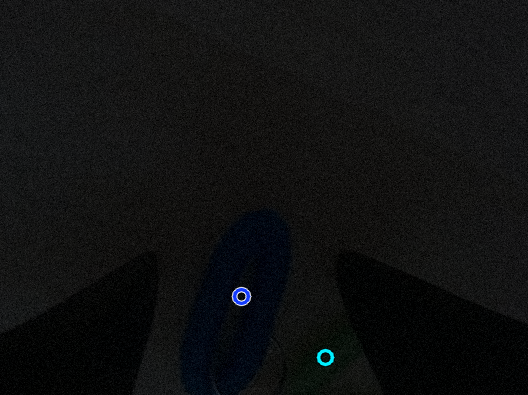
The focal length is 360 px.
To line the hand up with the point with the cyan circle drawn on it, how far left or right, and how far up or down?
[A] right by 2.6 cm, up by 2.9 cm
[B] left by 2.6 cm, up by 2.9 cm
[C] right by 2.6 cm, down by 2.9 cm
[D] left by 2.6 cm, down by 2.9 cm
[C] right by 2.6 cm, down by 2.9 cm
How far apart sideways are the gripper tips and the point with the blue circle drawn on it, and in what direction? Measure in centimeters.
left by 0.1 cm
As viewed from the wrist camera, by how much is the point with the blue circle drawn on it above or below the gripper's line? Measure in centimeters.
down by 1.0 cm
